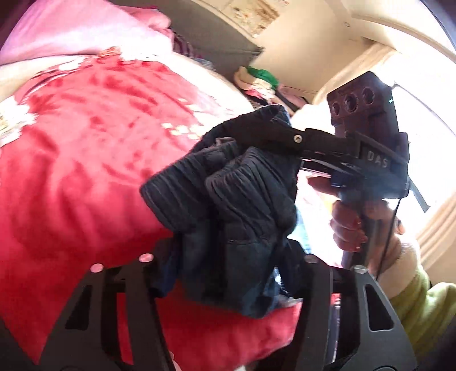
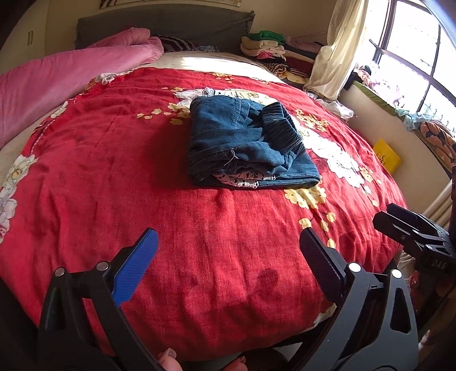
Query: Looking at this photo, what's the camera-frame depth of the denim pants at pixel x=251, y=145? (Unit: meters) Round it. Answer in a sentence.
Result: Seen from the camera, the denim pants at pixel x=251, y=145 lie at a depth of 0.17 meters.
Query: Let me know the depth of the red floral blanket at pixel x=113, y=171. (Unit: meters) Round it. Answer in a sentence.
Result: Measured from the camera, the red floral blanket at pixel x=113, y=171 is 0.19 meters away.
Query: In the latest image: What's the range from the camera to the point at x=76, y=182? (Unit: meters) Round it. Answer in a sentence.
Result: The camera is separated from the point at x=76, y=182 by 0.16 meters.
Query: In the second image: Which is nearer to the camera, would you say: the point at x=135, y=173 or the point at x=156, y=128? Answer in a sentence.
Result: From the camera's viewpoint, the closer of the point at x=135, y=173 and the point at x=156, y=128 is the point at x=135, y=173.
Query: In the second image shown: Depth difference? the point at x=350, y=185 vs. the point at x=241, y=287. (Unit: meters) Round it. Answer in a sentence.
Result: The camera's distance to the point at x=350, y=185 is greater than its distance to the point at x=241, y=287 by 0.13 meters.
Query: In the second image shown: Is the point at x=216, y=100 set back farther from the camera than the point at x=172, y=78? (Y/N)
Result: N
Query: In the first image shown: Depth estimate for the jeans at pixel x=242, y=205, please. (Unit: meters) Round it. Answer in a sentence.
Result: Seen from the camera, the jeans at pixel x=242, y=205 lie at a depth of 0.09 meters.
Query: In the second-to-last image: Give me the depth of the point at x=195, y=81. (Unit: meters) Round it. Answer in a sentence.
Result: Judging by eye, the point at x=195, y=81 is 0.72 meters from the camera.
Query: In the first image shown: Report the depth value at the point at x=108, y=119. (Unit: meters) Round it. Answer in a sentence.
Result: The range from the camera to the point at x=108, y=119 is 0.20 meters.
